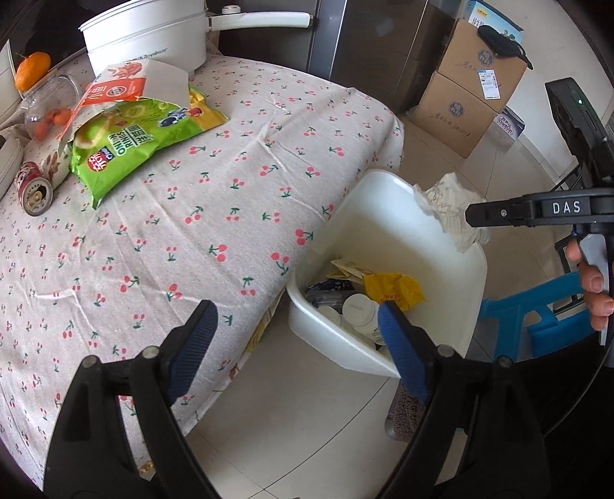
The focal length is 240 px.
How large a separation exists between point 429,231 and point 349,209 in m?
0.129

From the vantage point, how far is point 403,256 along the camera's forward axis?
0.376m

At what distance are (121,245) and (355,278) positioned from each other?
1.122 feet

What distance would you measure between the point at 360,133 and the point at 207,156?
6.71 inches

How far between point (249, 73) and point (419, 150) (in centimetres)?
74.3

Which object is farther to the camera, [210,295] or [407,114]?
[407,114]

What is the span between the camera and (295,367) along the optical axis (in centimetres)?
40.3

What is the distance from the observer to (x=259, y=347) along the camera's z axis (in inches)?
16.26

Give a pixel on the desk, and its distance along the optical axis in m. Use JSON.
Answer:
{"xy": [238, 161], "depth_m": 0.205}

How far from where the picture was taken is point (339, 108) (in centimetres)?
27.6

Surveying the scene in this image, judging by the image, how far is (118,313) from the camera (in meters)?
0.129

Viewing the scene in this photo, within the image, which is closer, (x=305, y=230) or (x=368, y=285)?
(x=305, y=230)

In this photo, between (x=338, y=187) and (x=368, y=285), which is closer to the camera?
(x=338, y=187)

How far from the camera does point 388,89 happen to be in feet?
2.076

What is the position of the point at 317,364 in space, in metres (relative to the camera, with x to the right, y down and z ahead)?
(0.038, 0.236, 0.410)

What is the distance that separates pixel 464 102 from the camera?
2.190ft

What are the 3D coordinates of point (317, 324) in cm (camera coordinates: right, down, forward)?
(1.8, 7.2, 19.8)

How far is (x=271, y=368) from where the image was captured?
39.7 cm
